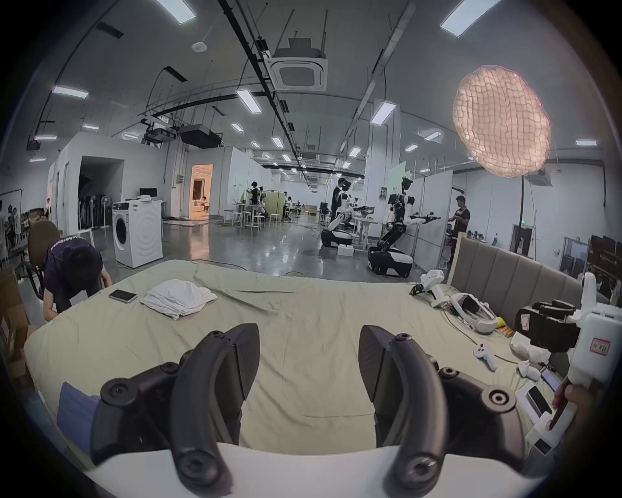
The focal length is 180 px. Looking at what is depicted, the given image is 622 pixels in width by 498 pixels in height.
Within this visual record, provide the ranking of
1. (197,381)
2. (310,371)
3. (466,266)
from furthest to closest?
(466,266)
(310,371)
(197,381)

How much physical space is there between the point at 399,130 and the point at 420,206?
12.695ft

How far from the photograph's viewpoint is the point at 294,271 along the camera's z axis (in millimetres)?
2538

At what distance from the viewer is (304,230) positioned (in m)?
5.760

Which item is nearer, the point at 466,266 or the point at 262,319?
the point at 262,319

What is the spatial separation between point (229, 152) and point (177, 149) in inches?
83.95

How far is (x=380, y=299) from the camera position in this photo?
84.0 cm

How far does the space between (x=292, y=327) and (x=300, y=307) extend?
0.462ft

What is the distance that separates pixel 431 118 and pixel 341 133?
353.6 cm

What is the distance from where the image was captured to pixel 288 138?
6.286 metres

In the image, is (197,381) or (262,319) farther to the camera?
(262,319)

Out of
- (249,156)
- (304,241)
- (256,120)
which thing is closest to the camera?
(304,241)

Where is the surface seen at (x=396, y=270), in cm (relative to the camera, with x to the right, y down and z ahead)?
(127.8, 32.1, 256.3)

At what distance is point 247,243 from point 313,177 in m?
4.258

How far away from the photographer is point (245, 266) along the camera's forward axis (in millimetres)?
2503

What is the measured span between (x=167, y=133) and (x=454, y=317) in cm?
826.1

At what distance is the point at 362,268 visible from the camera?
2862mm

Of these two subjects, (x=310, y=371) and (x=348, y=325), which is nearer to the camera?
(x=310, y=371)

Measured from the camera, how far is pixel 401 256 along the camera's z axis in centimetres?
258.1

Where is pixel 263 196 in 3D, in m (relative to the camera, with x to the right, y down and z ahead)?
(-1.731, -1.913, 6.282)

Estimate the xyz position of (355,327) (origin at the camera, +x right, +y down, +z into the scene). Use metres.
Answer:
(0.157, 0.278, 0.607)

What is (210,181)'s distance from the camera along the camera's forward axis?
6.230 m

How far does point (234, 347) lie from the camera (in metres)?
0.079
